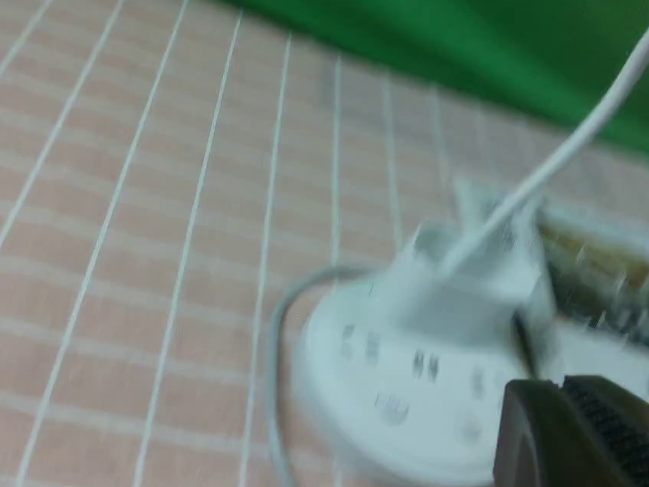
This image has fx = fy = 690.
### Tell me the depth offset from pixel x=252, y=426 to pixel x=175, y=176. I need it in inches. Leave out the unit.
3.6

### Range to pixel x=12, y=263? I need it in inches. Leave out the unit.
13.9

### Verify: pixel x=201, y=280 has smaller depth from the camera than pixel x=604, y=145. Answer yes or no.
Yes.

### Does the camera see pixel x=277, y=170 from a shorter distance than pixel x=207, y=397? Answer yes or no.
No.

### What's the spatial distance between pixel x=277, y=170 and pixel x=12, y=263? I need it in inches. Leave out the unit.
7.3

